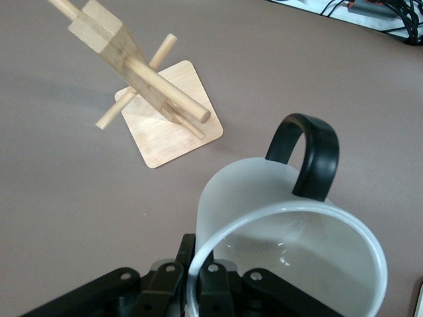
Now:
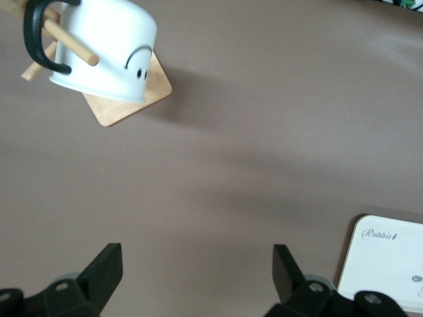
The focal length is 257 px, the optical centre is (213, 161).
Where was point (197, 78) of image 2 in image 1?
[249, 122]
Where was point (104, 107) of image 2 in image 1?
[153, 149]
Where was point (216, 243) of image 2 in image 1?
hidden
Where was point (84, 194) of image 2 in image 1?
[124, 239]
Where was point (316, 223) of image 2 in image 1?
hidden
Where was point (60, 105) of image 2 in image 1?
[107, 145]
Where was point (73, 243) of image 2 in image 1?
hidden
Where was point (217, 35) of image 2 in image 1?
[271, 79]
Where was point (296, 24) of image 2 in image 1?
[351, 69]
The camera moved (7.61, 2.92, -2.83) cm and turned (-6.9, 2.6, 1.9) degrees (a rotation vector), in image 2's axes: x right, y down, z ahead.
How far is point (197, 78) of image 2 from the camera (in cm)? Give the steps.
Match in image 1: (249, 122)
Lens distortion: small
Without the rotation = (249, 122) rotated by (6.9, -2.6, -1.9) degrees = (236, 89)
Parallax in x = 236 - 197 = 39 px
Pixels from centre = 236 - 213 = 23 px
Depth = (focal length * move right - pixels from centre * move ahead) / parallax = (257 * 7.61 - 23 * (-2.83)) / 39 = (1955.77 - (-65.09)) / 39 = 2020.86 / 39 = 51.8 cm
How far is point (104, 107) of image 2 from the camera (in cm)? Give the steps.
Match in image 1: (153, 149)
Lens distortion: small
Without the rotation = (153, 149) rotated by (6.9, -2.6, -1.9) degrees = (139, 120)
Parallax in x = 139 - 104 = 35 px
Pixels from centre = 139 - 213 = -74 px
Depth = (focal length * move right - pixels from centre * move ahead) / parallax = (257 * 7.61 - (-74) * (-2.83)) / 35 = (1955.77 - 209.42) / 35 = 1746.35 / 35 = 49.9 cm
